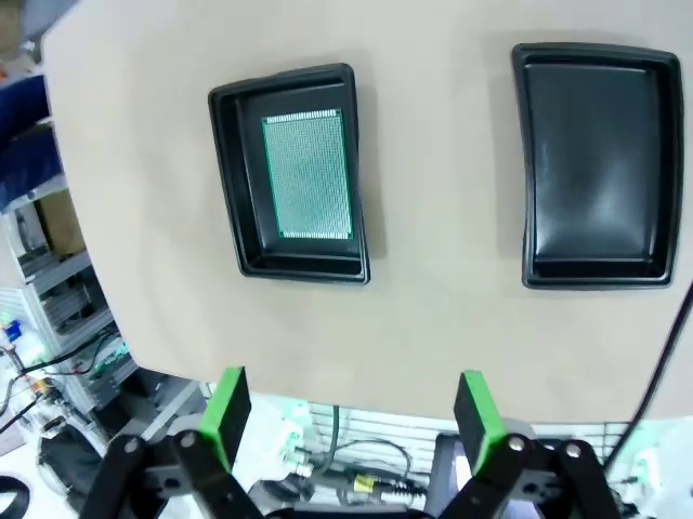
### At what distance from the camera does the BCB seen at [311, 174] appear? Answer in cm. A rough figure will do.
35

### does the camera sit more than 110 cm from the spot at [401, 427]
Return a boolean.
False

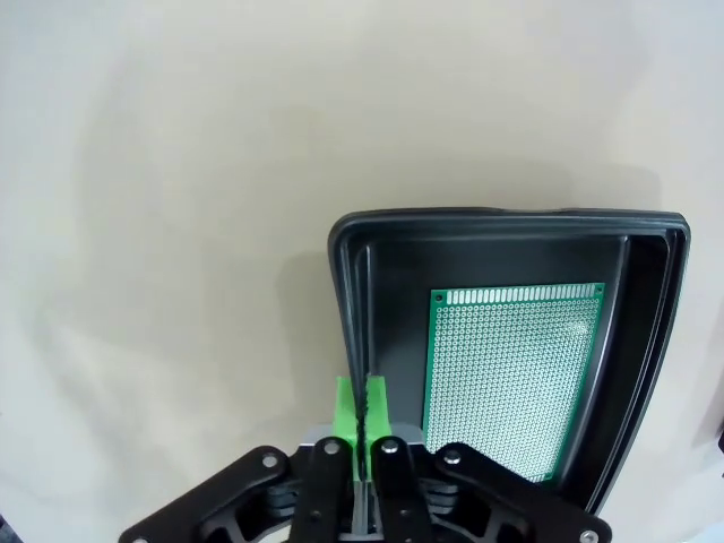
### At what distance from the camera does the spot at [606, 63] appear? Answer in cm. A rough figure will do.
12

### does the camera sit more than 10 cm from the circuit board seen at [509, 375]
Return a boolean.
True

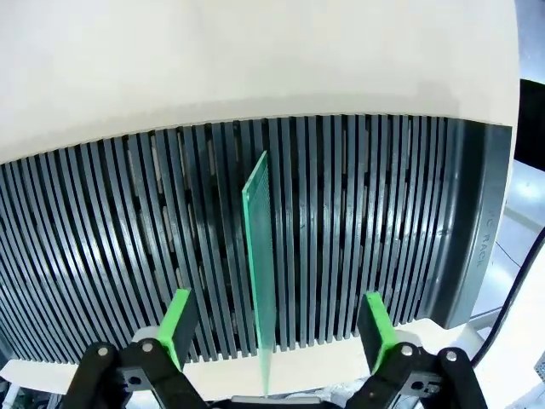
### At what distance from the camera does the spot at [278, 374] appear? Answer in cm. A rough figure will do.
27

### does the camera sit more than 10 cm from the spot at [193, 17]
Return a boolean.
True

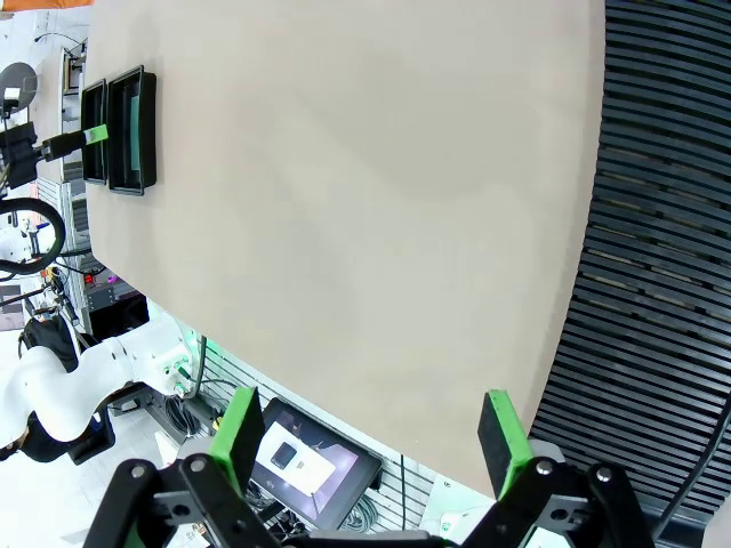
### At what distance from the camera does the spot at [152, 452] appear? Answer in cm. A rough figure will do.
281

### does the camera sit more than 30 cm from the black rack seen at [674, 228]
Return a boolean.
False

